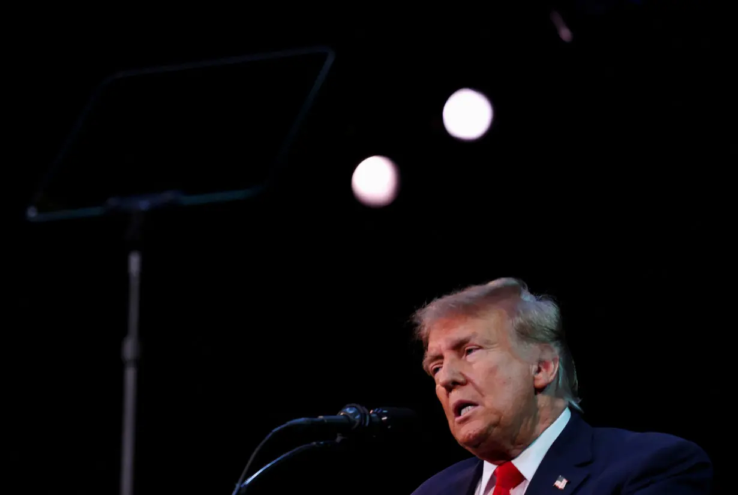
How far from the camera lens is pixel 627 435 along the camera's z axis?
6.02 metres

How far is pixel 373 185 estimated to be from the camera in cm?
959

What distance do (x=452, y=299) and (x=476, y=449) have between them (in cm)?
67

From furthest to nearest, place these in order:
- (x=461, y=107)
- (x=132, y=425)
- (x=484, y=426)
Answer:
(x=461, y=107) → (x=484, y=426) → (x=132, y=425)

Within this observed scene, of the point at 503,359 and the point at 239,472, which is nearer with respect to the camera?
the point at 503,359

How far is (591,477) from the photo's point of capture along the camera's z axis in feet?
18.7

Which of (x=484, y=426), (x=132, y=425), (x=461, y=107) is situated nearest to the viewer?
(x=132, y=425)

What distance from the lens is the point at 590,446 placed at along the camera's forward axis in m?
6.02

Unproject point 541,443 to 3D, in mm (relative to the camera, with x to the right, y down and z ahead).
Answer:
(593, 675, 6234)

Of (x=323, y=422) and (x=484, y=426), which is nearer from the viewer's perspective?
(x=323, y=422)

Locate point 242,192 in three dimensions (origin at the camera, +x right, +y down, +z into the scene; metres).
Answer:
(-0.39, -0.17, 5.53)

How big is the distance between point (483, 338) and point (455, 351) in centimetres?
12

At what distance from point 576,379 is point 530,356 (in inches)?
17.8

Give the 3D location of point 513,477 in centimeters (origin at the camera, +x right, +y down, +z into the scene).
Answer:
(49, 79, 621)

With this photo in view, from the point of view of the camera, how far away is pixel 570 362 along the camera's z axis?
22.6 feet

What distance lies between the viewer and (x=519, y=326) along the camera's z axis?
6562 mm

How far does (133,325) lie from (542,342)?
2051mm

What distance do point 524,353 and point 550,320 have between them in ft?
1.08

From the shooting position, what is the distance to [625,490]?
5379mm

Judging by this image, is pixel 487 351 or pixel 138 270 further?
pixel 487 351

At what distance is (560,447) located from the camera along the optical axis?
20.0 ft

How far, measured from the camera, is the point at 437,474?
7.11 meters

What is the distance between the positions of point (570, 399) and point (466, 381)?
0.49 m
